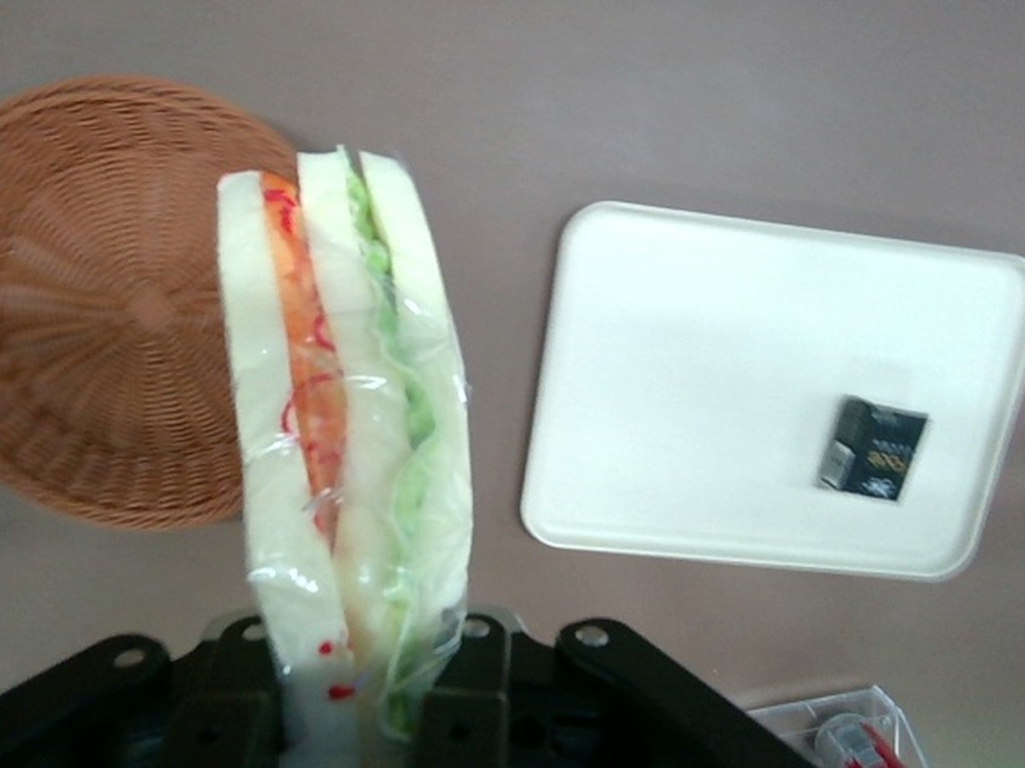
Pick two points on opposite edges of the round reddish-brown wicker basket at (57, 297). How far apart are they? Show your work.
Actual size ≈ 28.0 cm
Opposite edges: (46, 504), (117, 77)
Apparent size = √((117 − 46)² + (504 − 77)²) = 433 px
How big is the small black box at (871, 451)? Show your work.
Actual size ≈ 6.8 cm
Opposite edges: (857, 492), (886, 409)
Apparent size = √((886 − 857)² + (492 − 409)²) = 88 px
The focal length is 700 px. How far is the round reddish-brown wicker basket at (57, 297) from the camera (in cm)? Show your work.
Depth = focal length × actual size ÷ apparent size = 700 × 28.0 ÷ 433 = 45.3 cm
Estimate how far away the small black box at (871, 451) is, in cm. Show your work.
Depth = focal length × actual size ÷ apparent size = 700 × 6.8 ÷ 88 = 54.1 cm
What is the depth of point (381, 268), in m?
0.12
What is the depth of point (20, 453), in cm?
47.2
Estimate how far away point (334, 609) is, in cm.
10.2
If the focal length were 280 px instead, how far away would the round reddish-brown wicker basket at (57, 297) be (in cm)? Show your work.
Depth = focal length × actual size ÷ apparent size = 280 × 28.0 ÷ 433 = 18.1 cm
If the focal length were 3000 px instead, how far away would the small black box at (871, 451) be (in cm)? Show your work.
Depth = focal length × actual size ÷ apparent size = 3000 × 6.8 ÷ 88 = 231.8 cm
